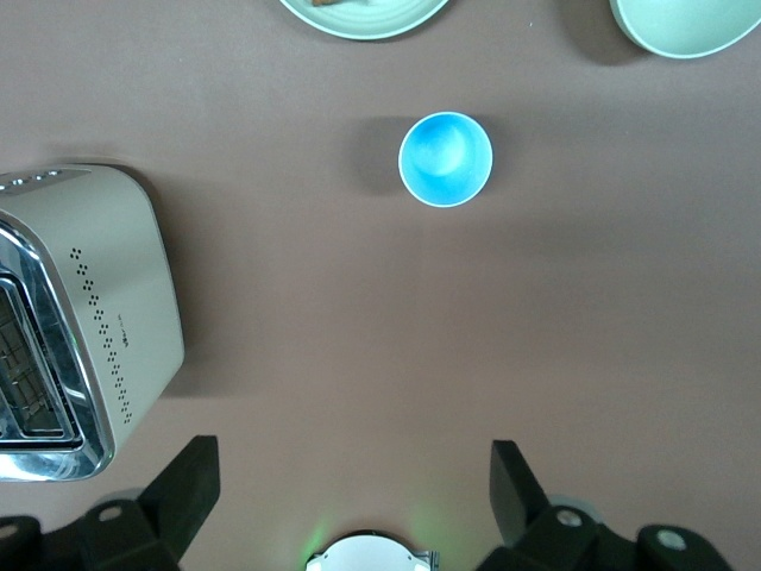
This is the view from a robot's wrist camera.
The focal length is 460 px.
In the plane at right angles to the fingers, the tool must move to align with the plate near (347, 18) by 2.2 cm to the left and 27.8 cm up.
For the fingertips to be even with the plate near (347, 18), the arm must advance 26.0 cm.
